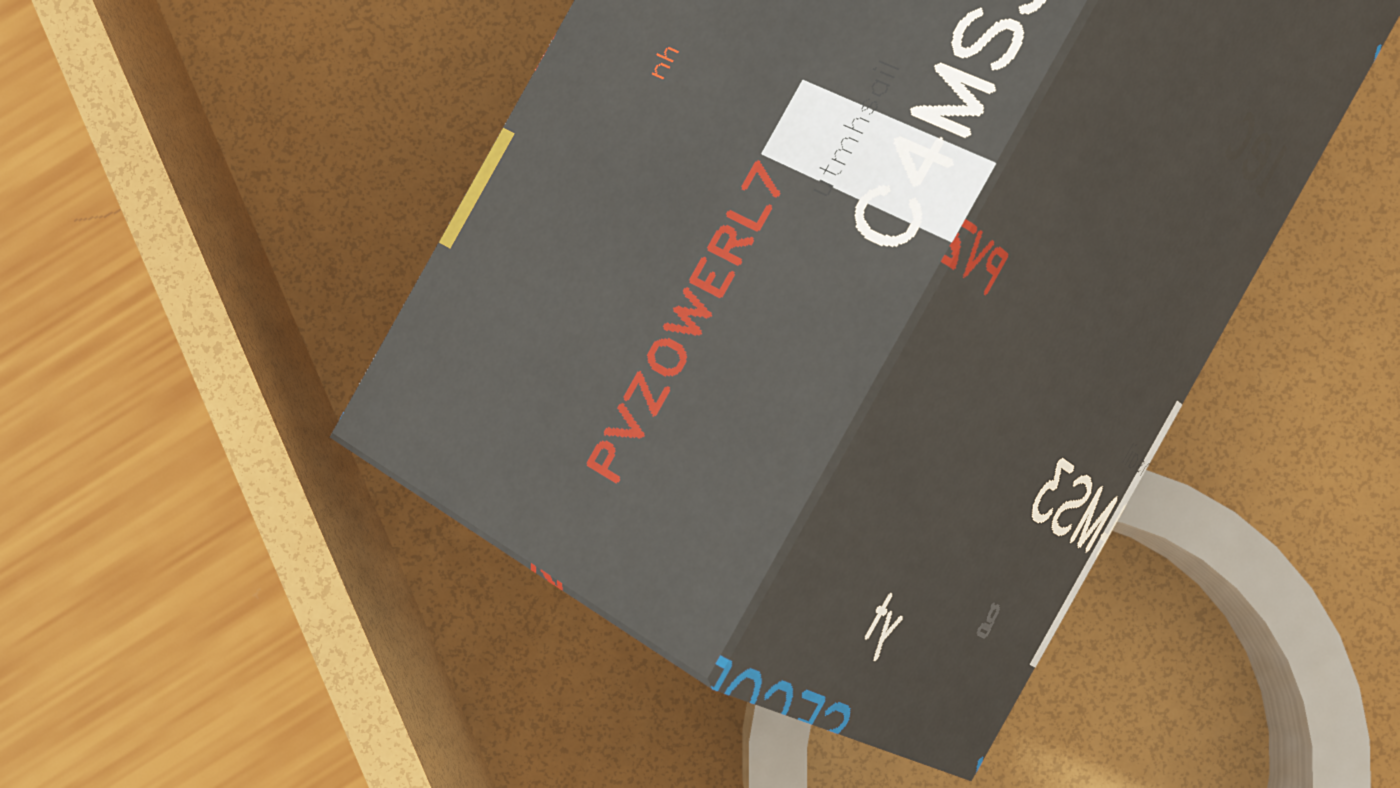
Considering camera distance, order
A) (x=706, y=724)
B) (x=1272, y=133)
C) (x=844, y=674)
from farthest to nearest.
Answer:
(x=706, y=724) → (x=1272, y=133) → (x=844, y=674)

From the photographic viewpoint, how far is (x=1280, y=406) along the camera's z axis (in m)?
0.368

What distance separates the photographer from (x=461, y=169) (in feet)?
1.206

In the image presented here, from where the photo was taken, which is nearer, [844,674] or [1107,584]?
[844,674]

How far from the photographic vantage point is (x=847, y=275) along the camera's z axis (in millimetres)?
263

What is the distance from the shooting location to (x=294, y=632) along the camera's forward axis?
36.5cm

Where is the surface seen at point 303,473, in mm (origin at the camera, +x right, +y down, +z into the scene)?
(-52, 10, 299)

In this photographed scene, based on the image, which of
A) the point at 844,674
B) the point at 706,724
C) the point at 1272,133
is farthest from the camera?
the point at 706,724

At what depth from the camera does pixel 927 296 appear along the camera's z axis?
0.257m

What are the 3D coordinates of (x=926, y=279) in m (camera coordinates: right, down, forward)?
(0.026, -0.013, 0.258)

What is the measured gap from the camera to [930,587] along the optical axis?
0.285 m

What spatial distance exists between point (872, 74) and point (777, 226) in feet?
0.069

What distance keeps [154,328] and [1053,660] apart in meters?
0.154

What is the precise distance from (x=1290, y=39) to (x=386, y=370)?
4.92 inches

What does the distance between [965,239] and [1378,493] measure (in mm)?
140

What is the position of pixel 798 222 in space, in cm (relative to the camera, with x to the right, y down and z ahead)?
(1.2, -2.0, 26.9)

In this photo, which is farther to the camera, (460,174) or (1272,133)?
(460,174)

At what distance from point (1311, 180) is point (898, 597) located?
132 millimetres

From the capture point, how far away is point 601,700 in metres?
0.363

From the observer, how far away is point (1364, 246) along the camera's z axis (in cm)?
37.0

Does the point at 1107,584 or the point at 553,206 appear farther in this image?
the point at 1107,584

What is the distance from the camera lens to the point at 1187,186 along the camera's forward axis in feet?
0.957

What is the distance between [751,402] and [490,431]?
0.122 feet
